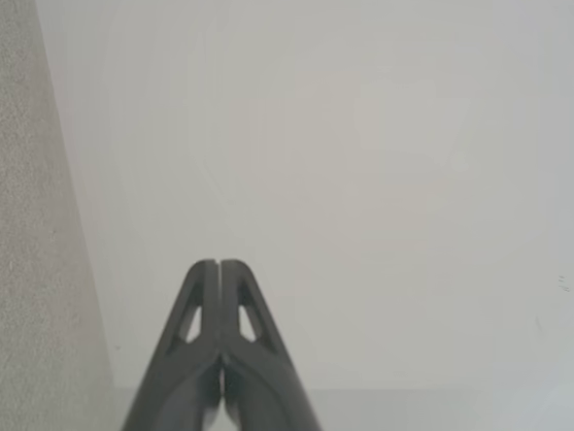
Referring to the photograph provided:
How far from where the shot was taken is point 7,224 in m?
0.265

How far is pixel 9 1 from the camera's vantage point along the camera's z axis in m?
0.278

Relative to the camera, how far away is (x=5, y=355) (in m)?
0.263

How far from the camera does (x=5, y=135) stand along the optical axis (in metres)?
0.264

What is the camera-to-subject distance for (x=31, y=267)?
0.296 m

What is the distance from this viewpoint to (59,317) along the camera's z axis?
345 millimetres
